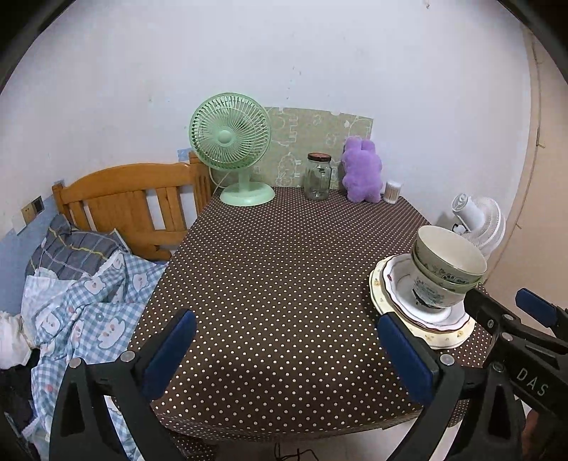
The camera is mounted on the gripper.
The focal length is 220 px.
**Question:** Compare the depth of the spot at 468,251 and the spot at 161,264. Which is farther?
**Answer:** It's the spot at 161,264.

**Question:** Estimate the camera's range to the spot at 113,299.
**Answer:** It's about 57.2 centimeters away.

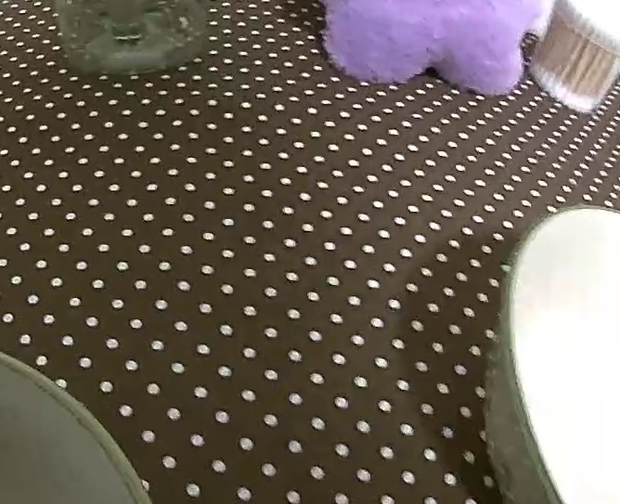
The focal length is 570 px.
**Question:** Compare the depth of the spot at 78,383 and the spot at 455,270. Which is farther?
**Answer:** It's the spot at 455,270.

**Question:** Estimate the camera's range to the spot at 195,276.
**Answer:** It's about 21.3 centimeters away.

